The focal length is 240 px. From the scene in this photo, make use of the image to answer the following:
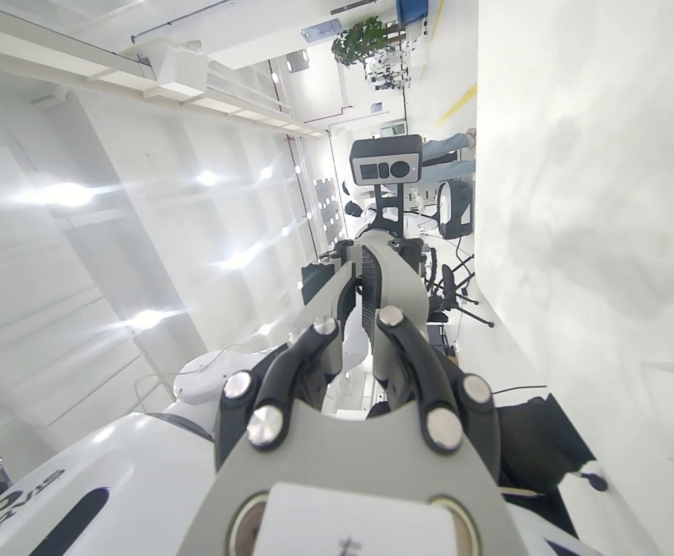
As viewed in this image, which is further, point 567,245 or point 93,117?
point 93,117

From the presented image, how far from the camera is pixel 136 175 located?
12.846 feet

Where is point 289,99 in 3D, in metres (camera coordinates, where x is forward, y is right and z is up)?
(6.398, -1.844, 4.386)

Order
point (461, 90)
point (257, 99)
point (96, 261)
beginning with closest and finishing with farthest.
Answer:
point (461, 90) → point (96, 261) → point (257, 99)

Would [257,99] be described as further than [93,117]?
Yes

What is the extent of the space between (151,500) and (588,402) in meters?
0.447

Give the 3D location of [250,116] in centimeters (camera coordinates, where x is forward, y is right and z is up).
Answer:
(564.0, -257.8, 345.9)

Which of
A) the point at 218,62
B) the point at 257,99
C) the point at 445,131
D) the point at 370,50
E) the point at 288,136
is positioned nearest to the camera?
the point at 445,131

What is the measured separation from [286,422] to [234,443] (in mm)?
15

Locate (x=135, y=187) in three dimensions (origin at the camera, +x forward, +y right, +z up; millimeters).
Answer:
(3895, -3690, 1209)

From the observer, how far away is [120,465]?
26.8cm

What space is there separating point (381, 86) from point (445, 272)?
5.116m

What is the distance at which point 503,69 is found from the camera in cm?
30.5

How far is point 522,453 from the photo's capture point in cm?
59.9

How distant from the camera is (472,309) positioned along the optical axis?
309.3cm

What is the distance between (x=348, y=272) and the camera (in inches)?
4.44

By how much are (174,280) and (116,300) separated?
956mm

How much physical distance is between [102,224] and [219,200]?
1.839 m

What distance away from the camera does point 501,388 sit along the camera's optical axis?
222.0 cm

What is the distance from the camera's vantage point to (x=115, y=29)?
145.48 inches

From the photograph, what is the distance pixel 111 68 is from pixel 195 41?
1374 mm

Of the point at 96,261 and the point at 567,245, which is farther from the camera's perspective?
the point at 96,261

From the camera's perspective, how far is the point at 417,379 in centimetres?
6.9
